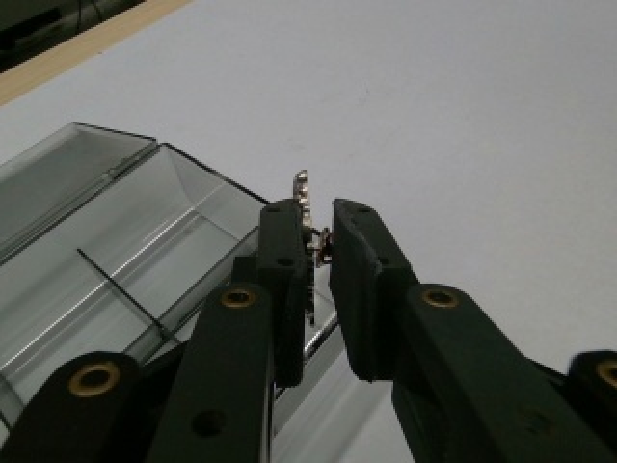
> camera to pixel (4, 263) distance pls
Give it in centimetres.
Approximately 16.5 centimetres
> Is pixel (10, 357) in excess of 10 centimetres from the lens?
Yep
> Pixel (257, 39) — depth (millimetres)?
Approximately 341 millimetres
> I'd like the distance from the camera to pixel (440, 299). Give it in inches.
Approximately 3.0 inches
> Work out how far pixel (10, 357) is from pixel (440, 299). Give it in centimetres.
Approximately 19.3 centimetres
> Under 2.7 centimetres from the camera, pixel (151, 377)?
Nope
